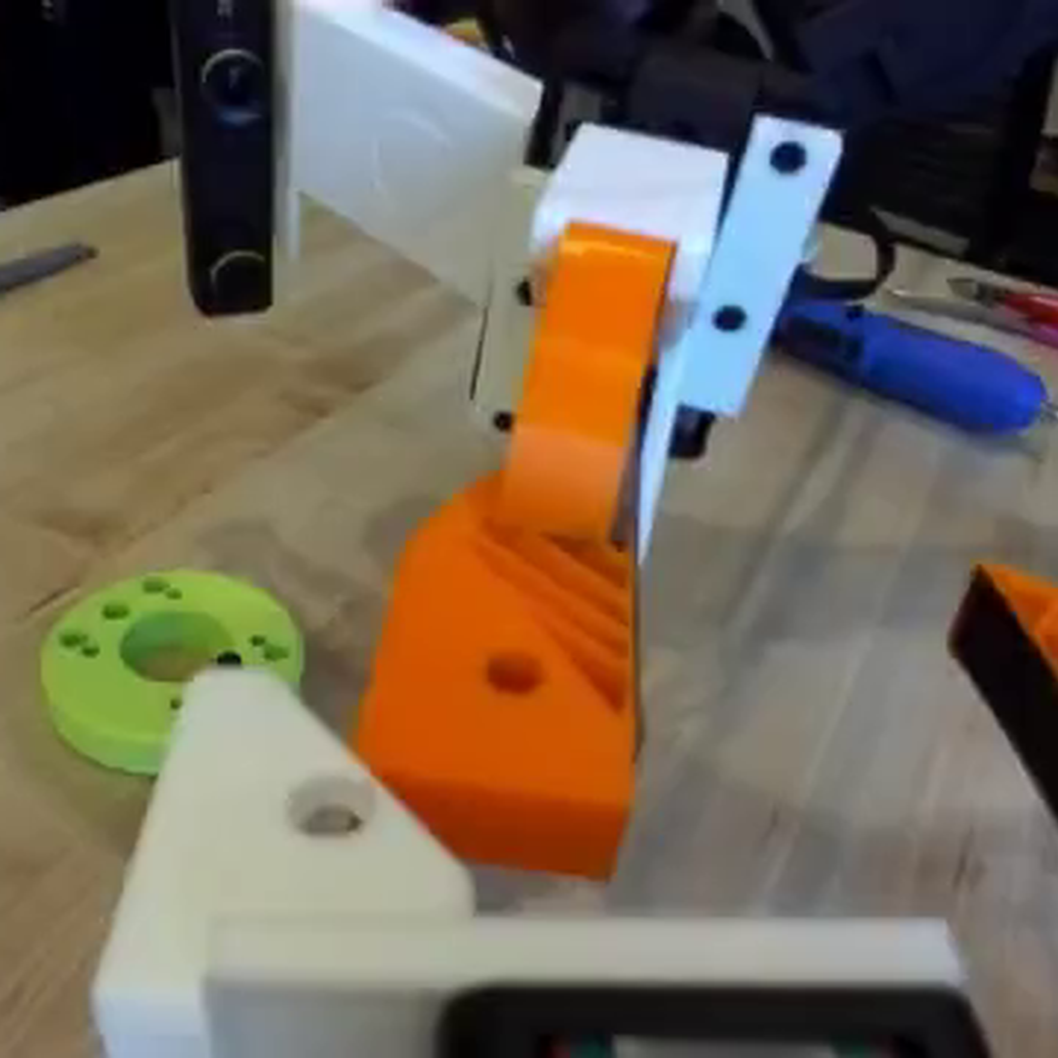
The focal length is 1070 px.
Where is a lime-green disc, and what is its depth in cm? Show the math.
Position in the image: (171, 621)
Edge pixels: (54, 724), (269, 597)
Apparent size = sqrt((269 - 54)^2 + (724 - 597)^2) = 250 px
True size: about 8.8 cm
Distance = focal length * true size / apparent size = 1070 * 8.8 / 250 = 37.7 cm
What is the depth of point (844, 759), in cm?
39.9
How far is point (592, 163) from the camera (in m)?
0.208
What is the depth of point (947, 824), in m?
0.378
